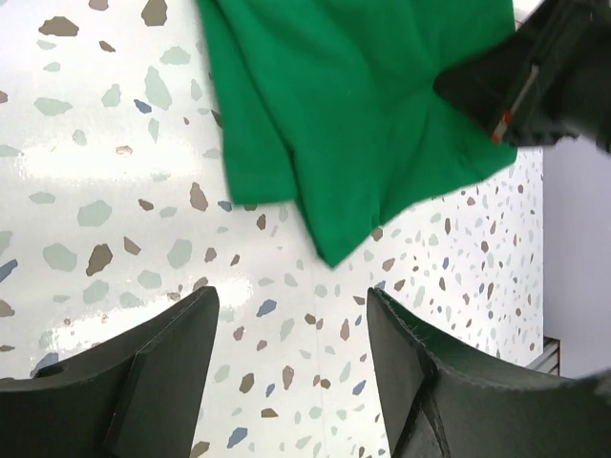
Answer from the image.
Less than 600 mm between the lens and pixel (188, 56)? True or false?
true
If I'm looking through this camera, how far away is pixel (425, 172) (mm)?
311 mm
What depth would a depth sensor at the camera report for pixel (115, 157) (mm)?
227 mm
